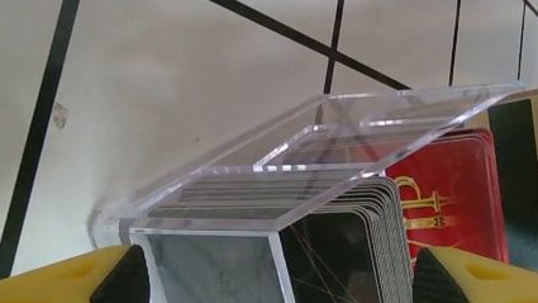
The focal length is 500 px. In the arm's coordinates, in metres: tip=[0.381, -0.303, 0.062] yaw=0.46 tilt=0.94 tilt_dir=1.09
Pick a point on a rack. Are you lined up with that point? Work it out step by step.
Rack: at (252, 199)
Spot straight below the gripper: (221, 251)
Offset right in the picture ≈ 0.011 m
Offset up in the picture ≈ 0.009 m
Picture right, in the arm's axes = (cos(yaw), sin(yaw)) = (cos(0.46), sin(0.46)) = (0.896, 0.444)
Picture up, in the arm's axes = (-sin(yaw), cos(yaw)) = (-0.444, 0.896)
Move = offset right × picture right + offset up × picture up = 0.011 × (0.896, 0.444) + 0.009 × (-0.444, 0.896) = (0.006, 0.013) m
New position = tip + move = (0.381, -0.303) + (0.006, 0.013) = (0.387, -0.290) m
Distance to move = √(0.006² + 0.013²) = 0.014 m
Lined up (within 0.02 m)? 0.014 < 0.02, so yes
